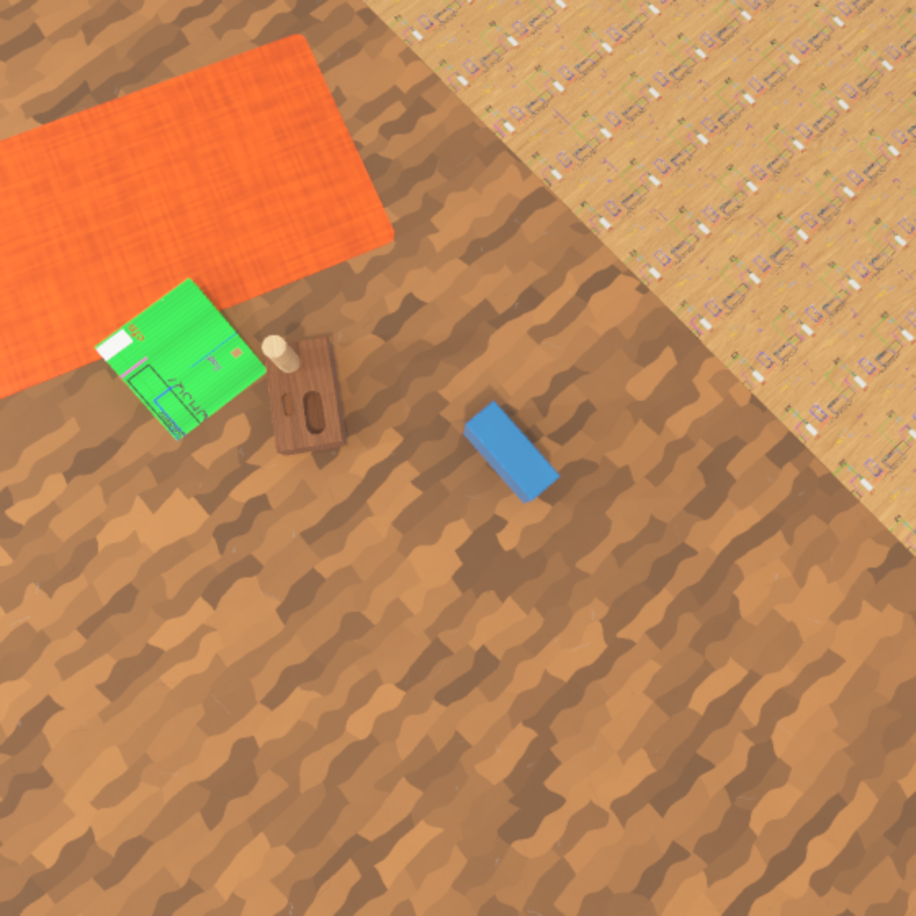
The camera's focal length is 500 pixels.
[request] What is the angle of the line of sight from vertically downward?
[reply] 8 degrees
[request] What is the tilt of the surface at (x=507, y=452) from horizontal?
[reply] 1 degree
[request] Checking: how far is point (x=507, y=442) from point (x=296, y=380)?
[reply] 17 centimetres
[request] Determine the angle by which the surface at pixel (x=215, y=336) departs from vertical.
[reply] 80 degrees
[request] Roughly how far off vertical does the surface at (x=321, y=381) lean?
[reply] 89 degrees
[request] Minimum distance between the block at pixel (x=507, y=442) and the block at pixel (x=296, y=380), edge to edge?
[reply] 10 centimetres
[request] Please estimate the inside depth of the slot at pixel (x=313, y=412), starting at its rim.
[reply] 1 centimetre
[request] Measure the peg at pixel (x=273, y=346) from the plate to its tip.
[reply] 4 centimetres
